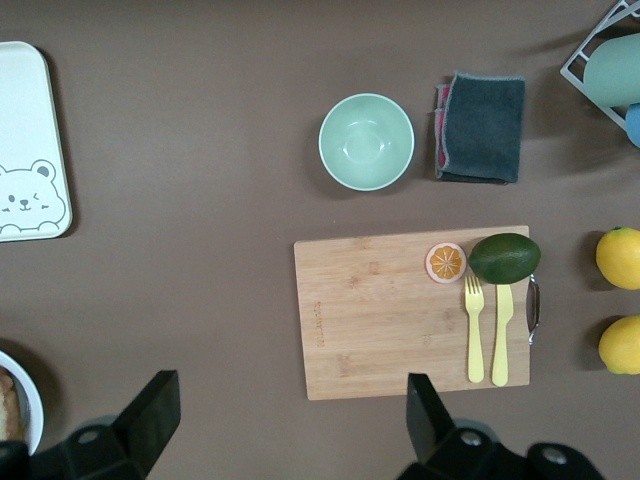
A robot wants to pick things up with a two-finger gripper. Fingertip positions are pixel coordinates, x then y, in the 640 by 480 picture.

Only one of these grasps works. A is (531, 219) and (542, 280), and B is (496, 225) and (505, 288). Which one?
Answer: B

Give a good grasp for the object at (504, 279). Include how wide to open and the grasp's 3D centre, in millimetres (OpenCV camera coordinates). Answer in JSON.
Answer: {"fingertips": [[496, 225], [505, 287]], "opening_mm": 84, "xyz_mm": [236, 20, 510]}

